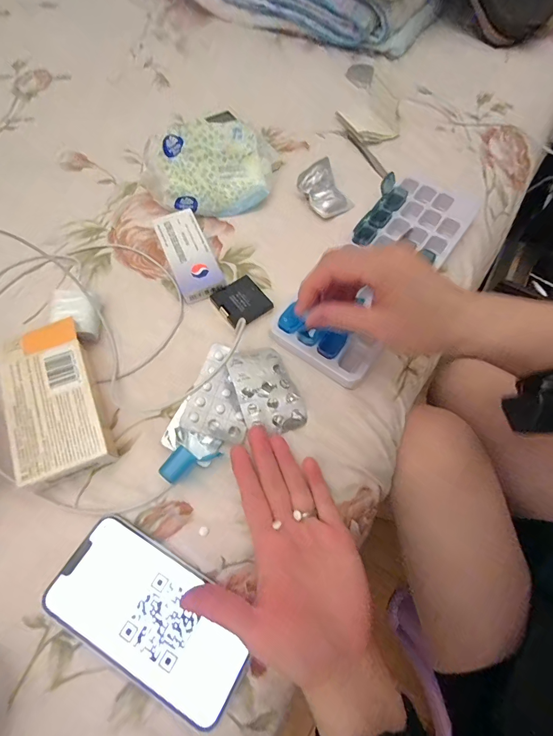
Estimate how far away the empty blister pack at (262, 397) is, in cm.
31.6
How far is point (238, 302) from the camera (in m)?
0.354
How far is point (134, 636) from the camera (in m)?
0.242
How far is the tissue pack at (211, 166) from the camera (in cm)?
41.4
